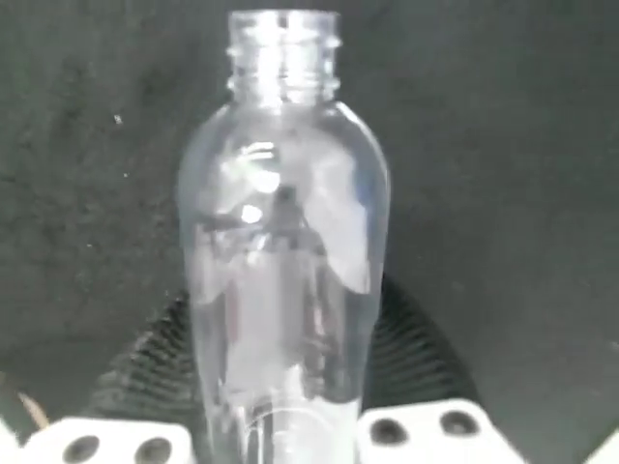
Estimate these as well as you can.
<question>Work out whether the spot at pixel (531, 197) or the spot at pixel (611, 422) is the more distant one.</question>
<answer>spot at pixel (611, 422)</answer>
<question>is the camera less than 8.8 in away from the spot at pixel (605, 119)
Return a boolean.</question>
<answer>True</answer>
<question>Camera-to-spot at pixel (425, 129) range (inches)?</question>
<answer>4.4</answer>
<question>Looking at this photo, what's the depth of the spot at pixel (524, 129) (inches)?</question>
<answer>4.5</answer>
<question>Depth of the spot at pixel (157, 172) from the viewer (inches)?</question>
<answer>4.3</answer>
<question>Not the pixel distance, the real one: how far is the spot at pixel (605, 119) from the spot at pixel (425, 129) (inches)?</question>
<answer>1.9</answer>
